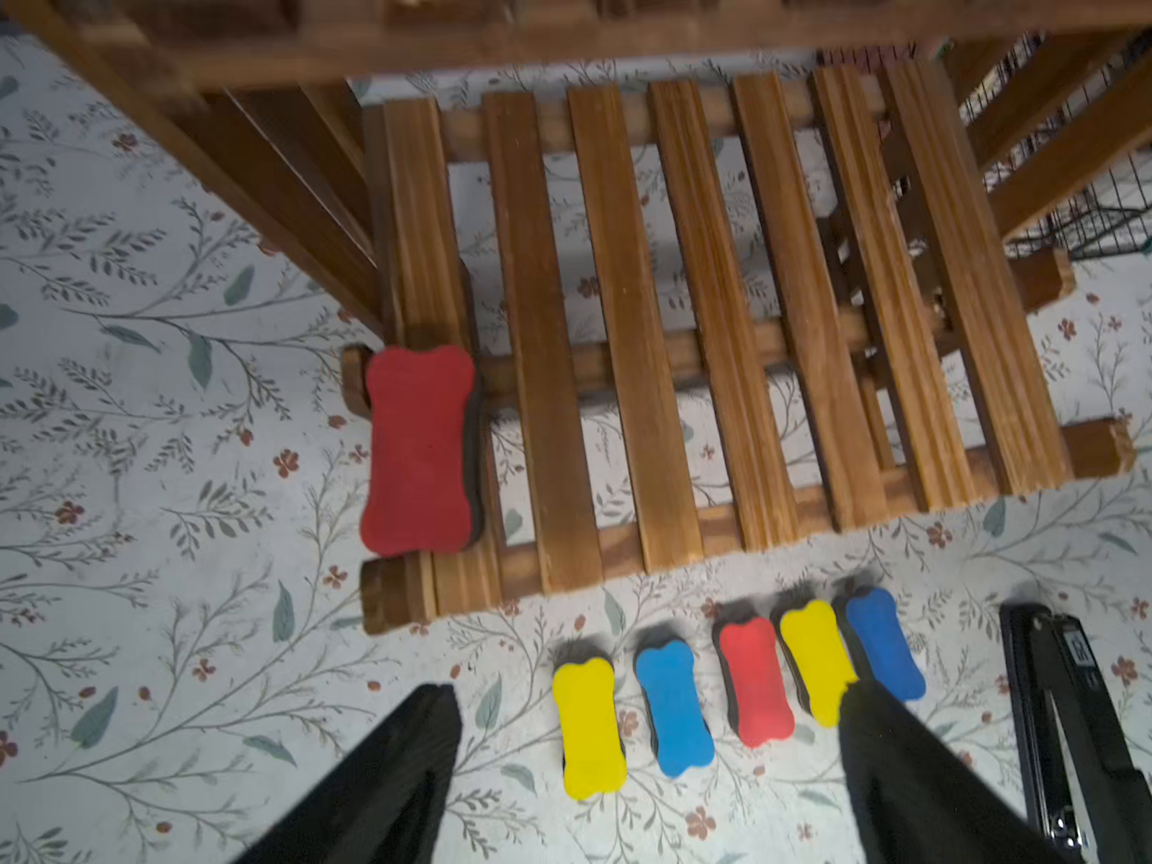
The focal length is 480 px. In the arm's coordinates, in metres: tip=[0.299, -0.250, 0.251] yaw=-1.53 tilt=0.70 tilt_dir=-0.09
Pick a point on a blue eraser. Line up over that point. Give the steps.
Blue eraser: at (682, 742)
Going straight down, the gripper lands at: (603, 595)
Gap right in the image ≈ 0.049 m
Gap up in the image ≈ -0.079 m
Image right, in the arm's axes = (cos(yaw), sin(yaw)) = (cos(-1.53), sin(-1.53)) = (0.041, -0.999)
Image up, in the arm's axes = (-sin(yaw), cos(yaw)) = (0.999, 0.041)
Move = gap right × image right + gap up × image up = 0.049 × (0.041, -0.999) + (-0.079) × (0.999, 0.041) = (-0.077, -0.052) m
Goal = tip + move = (0.299, -0.250) + (-0.077, -0.052) = (0.222, -0.302) m
Distance to move = √((-0.077)² + (-0.052)²) = 0.093 m
Lined up before the move (within 0.02 m)? 0.093 ≥ 0.02, so no
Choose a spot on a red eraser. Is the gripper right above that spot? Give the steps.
Red eraser: at (423, 514)
Going straight down, the gripper lands at: (603, 595)
Gap right in the image ≈ -0.066 m
Gap up in the image ≈ 0.040 m
Image right, in the arm's axes = (cos(yaw), sin(yaw)) = (cos(-1.53), sin(-1.53)) = (0.041, -0.999)
Image up, in the arm's axes = (-sin(yaw), cos(yaw)) = (0.999, 0.041)
Move = gap right × image right + gap up × image up = -0.066 × (0.041, -0.999) + 0.040 × (0.999, 0.041) = (0.037, 0.068) m
Goal = tip + move = (0.299, -0.250) + (0.037, 0.068) = (0.336, -0.182) m
Distance to move = √(0.037² + 0.068²) = 0.077 m
Lined up (within 0.02 m)? 0.077 ≥ 0.02, so no
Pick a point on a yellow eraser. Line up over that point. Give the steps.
Yellow eraser: at (582, 685)
Going straight down, the gripper lands at: (603, 595)
Gap right in the image ≈ -0.013 m
Gap up in the image ≈ -0.048 m
Image right, in the arm's axes = (cos(yaw), sin(yaw)) = (cos(-1.53), sin(-1.53)) = (0.041, -0.999)
Image up, in the arm's axes = (-sin(yaw), cos(yaw)) = (0.999, 0.041)
Move = gap right × image right + gap up × image up = -0.013 × (0.041, -0.999) + (-0.048) × (0.999, 0.041) = (-0.048, 0.011) m
Goal = tip + move = (0.299, -0.250) + (-0.048, 0.011) = (0.251, -0.239) m
Distance to move = √((-0.048)² + 0.011²) = 0.049 m
Lined up before the move (within 0.02 m)? 0.049 ≥ 0.02, so no
